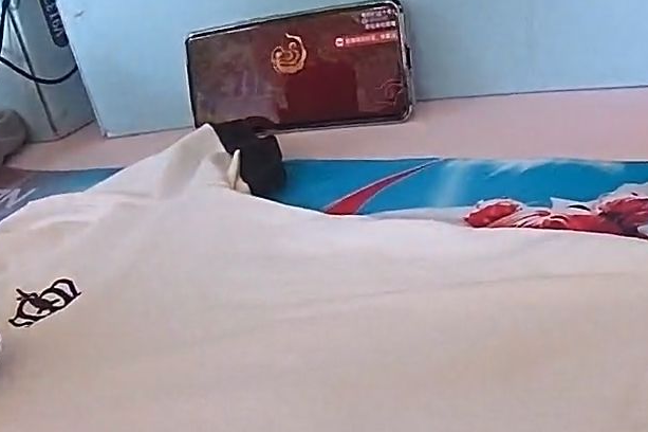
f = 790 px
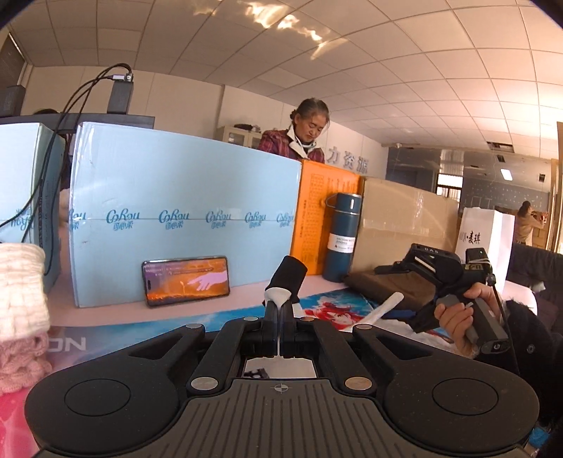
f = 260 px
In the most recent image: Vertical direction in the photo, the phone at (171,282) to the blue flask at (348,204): up.
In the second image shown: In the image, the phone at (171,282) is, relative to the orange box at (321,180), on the left.
